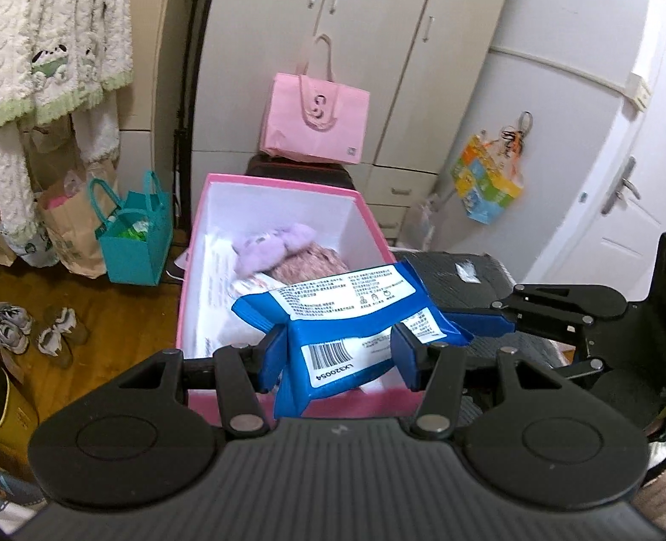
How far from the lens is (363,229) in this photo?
398 mm

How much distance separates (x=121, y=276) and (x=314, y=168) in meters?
0.72

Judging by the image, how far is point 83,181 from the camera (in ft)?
2.55

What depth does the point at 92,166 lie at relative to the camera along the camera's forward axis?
81.0 centimetres

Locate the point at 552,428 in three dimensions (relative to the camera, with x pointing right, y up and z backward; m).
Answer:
(0.046, -0.034, -0.049)

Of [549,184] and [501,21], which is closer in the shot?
[549,184]

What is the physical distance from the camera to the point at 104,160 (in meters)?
0.87

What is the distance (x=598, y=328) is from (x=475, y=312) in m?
0.08

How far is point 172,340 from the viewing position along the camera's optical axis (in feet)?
3.24

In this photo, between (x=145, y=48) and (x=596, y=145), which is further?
(x=145, y=48)

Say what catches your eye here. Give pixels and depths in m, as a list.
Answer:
- open pink box [187, 292]: 0.238 m
- soft toys [273, 249]: 0.369 m
- blue wipes pack [347, 309]: 0.175 m

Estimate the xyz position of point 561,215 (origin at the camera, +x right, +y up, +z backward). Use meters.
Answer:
(0.677, 0.155, -0.755)

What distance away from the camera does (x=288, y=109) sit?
866mm

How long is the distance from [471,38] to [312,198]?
1076mm

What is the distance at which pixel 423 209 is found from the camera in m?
1.35

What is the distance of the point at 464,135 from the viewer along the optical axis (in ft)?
3.87

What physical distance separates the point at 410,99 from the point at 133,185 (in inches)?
44.88

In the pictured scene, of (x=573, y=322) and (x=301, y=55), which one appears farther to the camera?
(x=301, y=55)
